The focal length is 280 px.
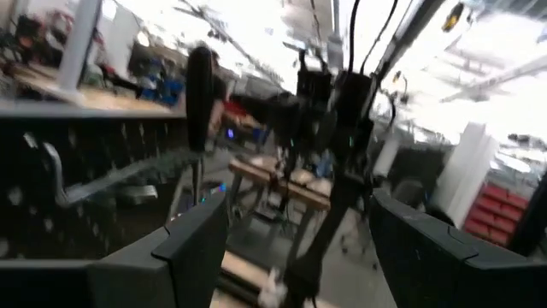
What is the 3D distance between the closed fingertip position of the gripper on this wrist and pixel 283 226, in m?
3.155

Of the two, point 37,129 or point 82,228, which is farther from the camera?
point 82,228

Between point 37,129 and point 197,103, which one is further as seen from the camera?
point 197,103

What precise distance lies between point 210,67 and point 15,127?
214mm

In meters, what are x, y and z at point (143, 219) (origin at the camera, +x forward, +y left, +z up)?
(0.282, 0.135, -0.065)

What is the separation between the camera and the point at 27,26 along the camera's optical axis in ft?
9.944

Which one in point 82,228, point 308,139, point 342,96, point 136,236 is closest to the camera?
point 82,228

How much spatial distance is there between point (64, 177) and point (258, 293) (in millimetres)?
702

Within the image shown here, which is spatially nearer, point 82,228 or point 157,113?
point 82,228

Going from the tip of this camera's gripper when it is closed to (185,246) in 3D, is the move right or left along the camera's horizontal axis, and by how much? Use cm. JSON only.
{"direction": "left", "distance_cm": 3.1}

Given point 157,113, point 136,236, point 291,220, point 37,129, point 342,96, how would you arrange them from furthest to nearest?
point 291,220 > point 342,96 > point 136,236 > point 157,113 > point 37,129

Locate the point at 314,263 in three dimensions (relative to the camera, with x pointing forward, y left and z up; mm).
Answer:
(663, -93, -258)

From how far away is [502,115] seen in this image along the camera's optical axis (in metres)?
4.131

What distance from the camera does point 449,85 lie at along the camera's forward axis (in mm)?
4510

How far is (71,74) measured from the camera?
2.489m

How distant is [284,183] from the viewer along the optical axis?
205.8 cm

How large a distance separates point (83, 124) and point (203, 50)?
0.186 m

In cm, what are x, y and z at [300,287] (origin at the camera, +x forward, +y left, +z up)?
(65.8, -6.0, -31.1)

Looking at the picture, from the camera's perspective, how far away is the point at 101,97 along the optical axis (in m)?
2.868

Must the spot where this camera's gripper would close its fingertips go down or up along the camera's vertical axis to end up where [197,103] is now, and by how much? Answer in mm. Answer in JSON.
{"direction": "up", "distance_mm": 79}

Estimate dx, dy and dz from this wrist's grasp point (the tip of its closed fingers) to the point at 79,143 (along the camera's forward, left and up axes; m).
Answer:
(0.039, 0.116, 0.026)

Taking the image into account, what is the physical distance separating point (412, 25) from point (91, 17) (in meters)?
2.813

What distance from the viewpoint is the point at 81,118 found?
0.147m

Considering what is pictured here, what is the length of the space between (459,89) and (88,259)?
541.7 cm

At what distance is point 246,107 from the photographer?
0.351m

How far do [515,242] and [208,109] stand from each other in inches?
25.47

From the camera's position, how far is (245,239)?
2.568m
